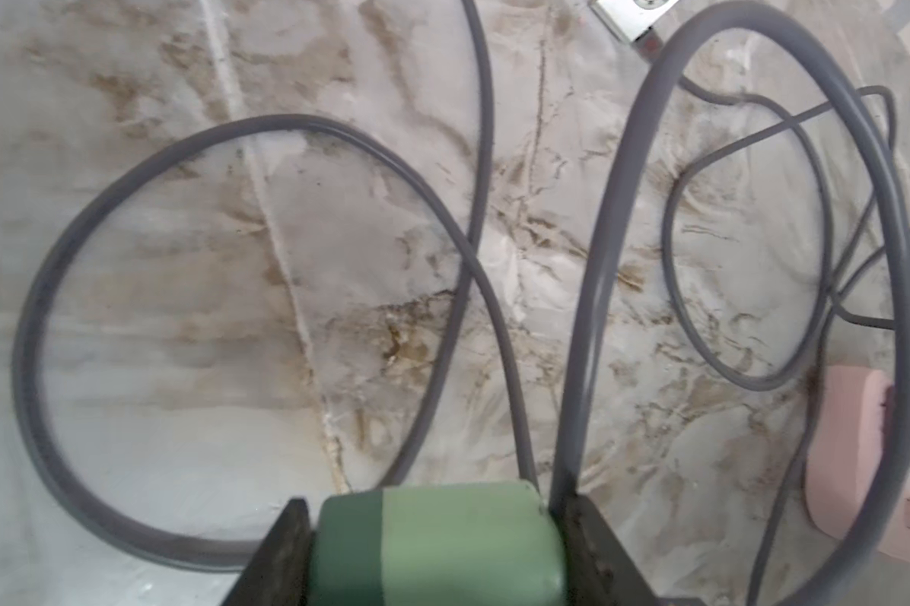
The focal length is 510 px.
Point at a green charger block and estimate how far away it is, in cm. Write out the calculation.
Location: (438, 572)
Endpoints: (310, 576), (565, 576)
Apparent size = 565 − 310 = 255 px
Real size ≈ 3.7 cm
Depth = focal length × real size / apparent size = 510 × 3.7 / 255 = 7.4 cm
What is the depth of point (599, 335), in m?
0.087
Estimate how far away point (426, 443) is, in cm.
19.1
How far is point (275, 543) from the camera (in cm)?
8.2
